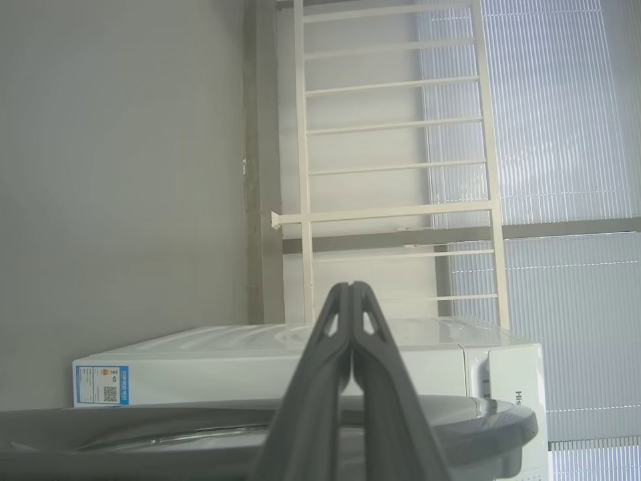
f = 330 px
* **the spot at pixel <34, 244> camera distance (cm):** 53.3
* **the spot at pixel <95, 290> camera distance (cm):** 62.7
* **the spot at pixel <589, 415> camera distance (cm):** 103.9
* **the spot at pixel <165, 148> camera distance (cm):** 82.4
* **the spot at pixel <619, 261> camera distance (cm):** 106.8
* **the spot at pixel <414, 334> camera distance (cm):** 57.4
